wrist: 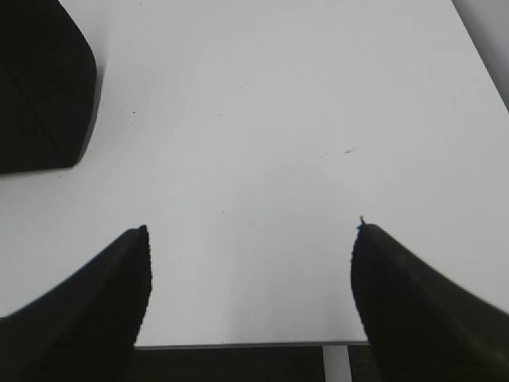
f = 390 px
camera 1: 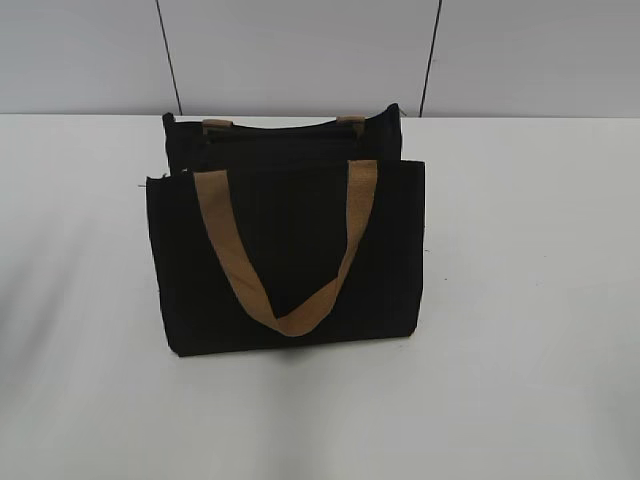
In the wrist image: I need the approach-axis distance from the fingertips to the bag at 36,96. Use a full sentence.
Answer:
The remaining forward travel before the fingers are even with the bag at 36,96 is 9.5 in.
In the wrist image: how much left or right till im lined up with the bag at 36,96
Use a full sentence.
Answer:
The TCP must translate sideways to align with the bag at 36,96, by 7.1 in to the left.
